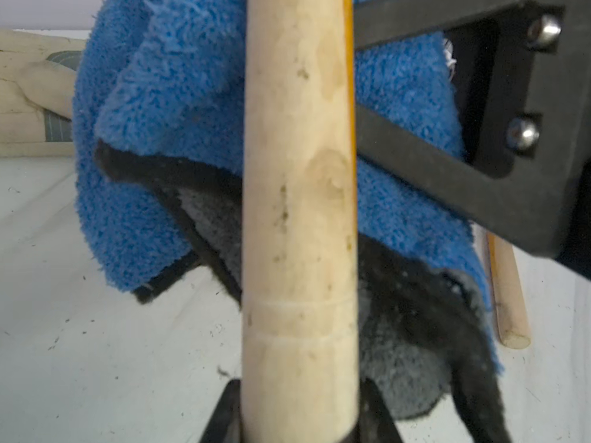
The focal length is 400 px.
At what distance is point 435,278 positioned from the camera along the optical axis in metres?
0.089

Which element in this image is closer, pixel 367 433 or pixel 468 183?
pixel 367 433

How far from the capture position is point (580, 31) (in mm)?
77

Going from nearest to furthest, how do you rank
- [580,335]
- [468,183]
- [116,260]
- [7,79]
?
[468,183] < [116,260] < [7,79] < [580,335]

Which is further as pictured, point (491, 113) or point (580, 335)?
point (580, 335)

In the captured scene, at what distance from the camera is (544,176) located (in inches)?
3.35

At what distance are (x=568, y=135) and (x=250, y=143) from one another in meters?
0.067

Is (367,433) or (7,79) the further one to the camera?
(7,79)

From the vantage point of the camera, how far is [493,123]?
0.095m

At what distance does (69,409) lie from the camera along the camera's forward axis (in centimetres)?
22.7

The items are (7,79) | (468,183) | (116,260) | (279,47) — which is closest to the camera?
(279,47)

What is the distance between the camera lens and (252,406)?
7.0 centimetres

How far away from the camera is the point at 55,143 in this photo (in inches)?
11.61

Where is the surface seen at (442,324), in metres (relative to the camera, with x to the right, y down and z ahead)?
(0.032, 0.021, 0.089)

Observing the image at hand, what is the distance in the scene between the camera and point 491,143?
96mm

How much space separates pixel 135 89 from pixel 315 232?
0.166 feet

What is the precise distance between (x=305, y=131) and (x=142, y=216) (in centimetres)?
5.9

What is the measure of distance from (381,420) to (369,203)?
42mm

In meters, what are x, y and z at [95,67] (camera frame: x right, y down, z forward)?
(-0.052, -0.038, 0.102)

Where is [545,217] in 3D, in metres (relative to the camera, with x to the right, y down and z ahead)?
(0.055, -0.001, 0.087)

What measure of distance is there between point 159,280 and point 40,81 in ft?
0.896

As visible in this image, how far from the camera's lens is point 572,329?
0.395m
